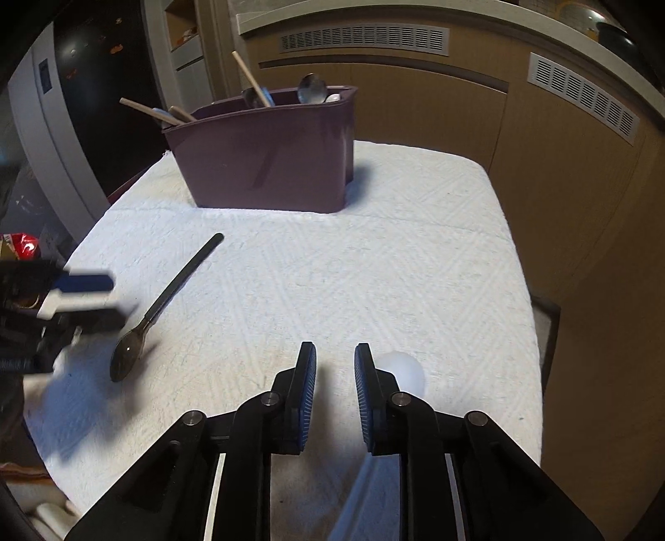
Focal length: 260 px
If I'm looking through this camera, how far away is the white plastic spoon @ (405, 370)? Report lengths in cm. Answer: 14 cm.
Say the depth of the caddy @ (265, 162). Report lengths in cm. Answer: 20 cm.
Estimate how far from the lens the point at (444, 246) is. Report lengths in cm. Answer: 20 cm.
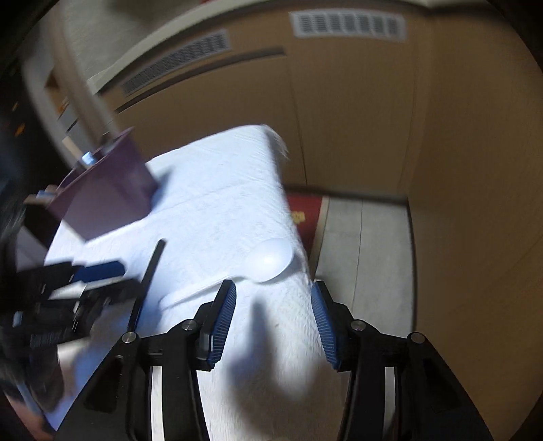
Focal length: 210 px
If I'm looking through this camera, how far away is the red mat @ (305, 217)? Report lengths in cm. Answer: 86 cm.
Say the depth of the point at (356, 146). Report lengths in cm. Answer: 61 cm.
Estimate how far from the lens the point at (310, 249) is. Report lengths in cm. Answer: 78 cm.
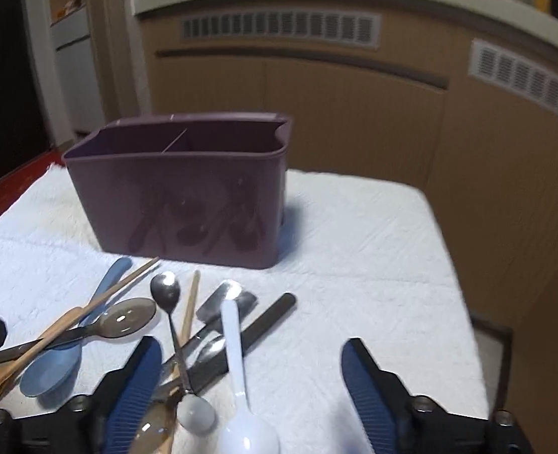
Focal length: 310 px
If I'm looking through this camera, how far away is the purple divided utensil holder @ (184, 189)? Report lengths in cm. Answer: 21 cm.
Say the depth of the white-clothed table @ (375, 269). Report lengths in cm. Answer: 26 cm.
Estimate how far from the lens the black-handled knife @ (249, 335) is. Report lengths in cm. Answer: 20 cm.
